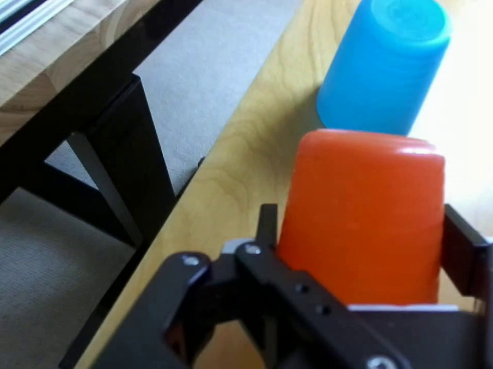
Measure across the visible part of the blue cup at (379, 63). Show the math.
Actual size ≈ 6.1 cm
Opposite edges: (340, 45), (430, 86)
Apparent size = √((430 − 340)² + (86 − 45)²) = 99 px
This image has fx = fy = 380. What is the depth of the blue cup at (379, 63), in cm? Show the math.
Depth = focal length × actual size ÷ apparent size = 380 × 6.1 ÷ 99 = 23.4 cm
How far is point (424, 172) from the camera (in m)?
0.136
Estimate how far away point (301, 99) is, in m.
0.286
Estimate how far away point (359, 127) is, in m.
0.253
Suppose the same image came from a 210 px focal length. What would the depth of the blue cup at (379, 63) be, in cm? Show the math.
Depth = focal length × actual size ÷ apparent size = 210 × 6.1 ÷ 99 = 12.9 cm
